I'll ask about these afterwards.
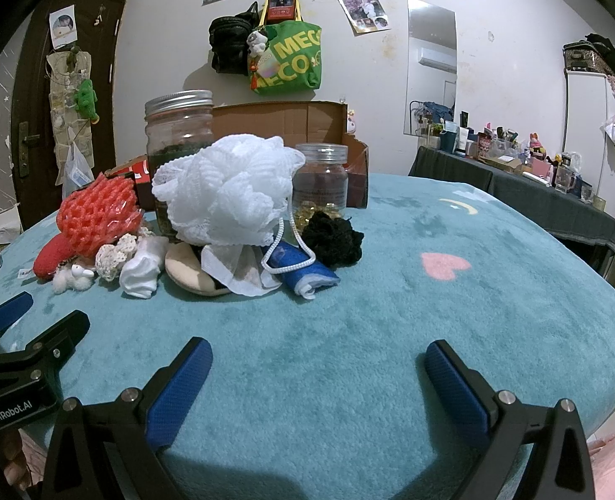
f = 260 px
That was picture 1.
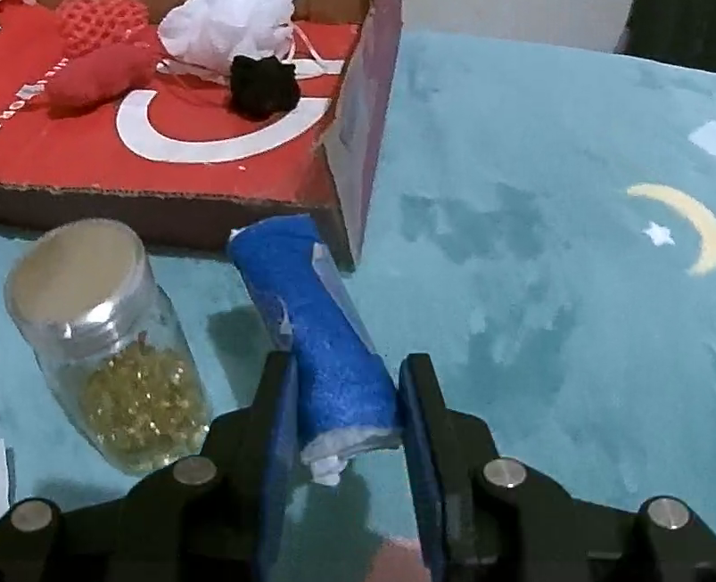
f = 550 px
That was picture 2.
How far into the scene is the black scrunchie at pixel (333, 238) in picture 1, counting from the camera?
Around 16.2 cm.

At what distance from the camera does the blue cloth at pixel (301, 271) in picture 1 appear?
Around 14.3 cm.

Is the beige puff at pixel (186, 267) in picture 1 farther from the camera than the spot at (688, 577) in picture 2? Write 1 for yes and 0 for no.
1

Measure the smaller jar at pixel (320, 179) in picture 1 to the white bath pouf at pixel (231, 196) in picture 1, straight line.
Around 8.0 cm.

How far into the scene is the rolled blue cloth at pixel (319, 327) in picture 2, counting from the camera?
Around 12.3 cm.

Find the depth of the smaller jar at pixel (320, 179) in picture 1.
Around 18.0 cm.

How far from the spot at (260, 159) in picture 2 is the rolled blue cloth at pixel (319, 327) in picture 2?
Around 17.4 cm.

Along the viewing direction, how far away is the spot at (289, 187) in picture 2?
Around 25.9 cm.

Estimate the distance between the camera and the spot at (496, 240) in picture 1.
Around 22.6 cm.

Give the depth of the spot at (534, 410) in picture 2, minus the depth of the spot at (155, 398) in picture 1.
12.2 cm.

